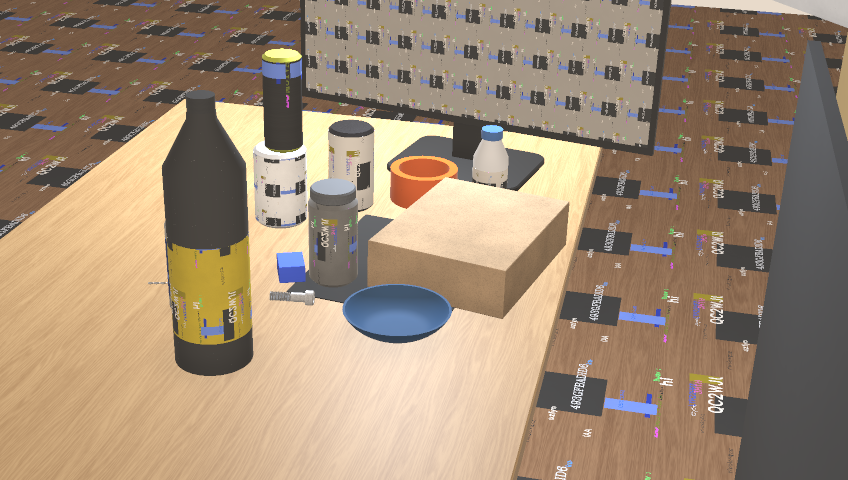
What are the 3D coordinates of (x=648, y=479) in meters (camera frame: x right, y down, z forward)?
(0.432, 0.461, 2.310)

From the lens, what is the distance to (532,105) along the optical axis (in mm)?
1830

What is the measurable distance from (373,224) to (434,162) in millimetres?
169

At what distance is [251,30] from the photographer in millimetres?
5133

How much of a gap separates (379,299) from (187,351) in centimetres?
25.7

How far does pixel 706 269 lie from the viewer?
10.330ft

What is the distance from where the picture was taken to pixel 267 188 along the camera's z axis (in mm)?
1659

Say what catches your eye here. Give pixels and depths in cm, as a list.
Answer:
- bolt (294, 297): 147.6 cm
- bottle (208, 244): 126.1 cm

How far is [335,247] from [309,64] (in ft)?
1.83

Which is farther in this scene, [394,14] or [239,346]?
[394,14]

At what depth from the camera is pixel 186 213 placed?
1247 millimetres

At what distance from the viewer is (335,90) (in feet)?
6.43

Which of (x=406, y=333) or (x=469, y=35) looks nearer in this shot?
(x=406, y=333)

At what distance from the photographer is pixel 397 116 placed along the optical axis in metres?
4.18

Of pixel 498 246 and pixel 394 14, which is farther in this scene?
pixel 394 14

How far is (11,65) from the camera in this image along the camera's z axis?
4.59 metres

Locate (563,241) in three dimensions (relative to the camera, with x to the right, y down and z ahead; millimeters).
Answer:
(191, 2, 1644)

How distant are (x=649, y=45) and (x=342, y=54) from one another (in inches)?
19.72
